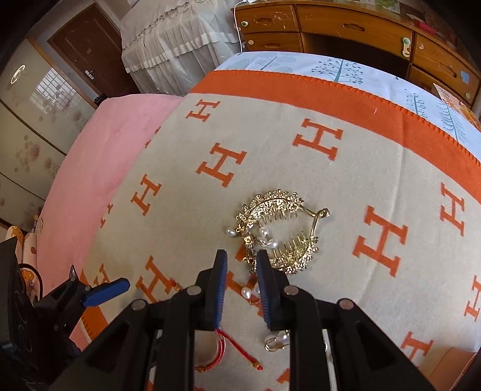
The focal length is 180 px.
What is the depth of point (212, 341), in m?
0.13
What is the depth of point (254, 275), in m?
0.14
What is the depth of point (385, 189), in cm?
12.6
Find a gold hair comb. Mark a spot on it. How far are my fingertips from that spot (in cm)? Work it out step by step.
Where the fingertips would meet: at (242, 257), depth ~ 12.9 cm
Gold hair comb: at (276, 204), depth ~ 15.4 cm
Ahead = object depth - fingertip depth = 15.4 - 12.9 = 2.5 cm
Right of the fingertips ~ 2.9 cm
Down from the fingertips ~ -3.9 cm
Distance = sqrt(ahead**2 + right**2 + down**2) = sqrt(2.5**2 + 2.9**2 + (-3.9)**2) = 5.5 cm
